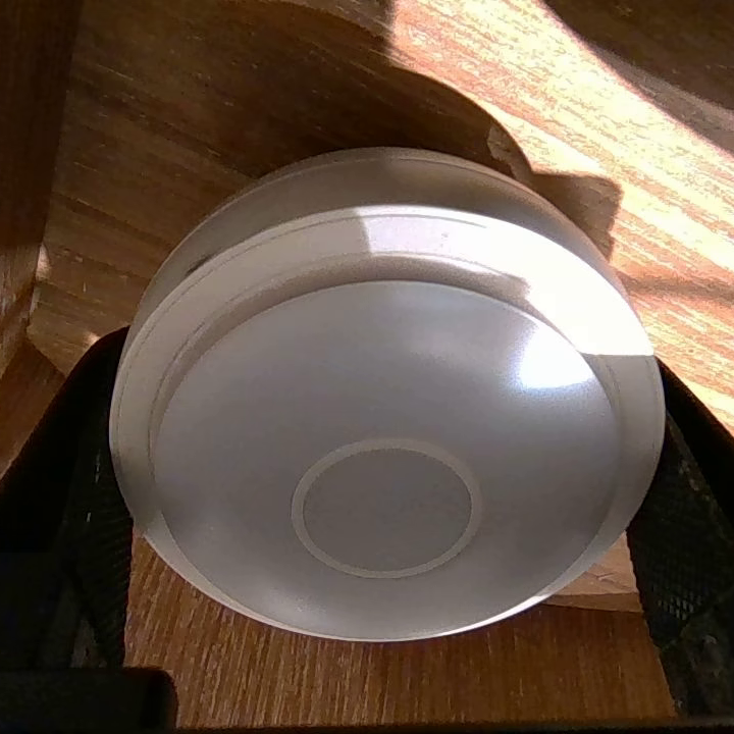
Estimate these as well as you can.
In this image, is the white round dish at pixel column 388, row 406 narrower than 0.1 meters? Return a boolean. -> true
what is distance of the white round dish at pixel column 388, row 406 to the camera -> 0.077 meters
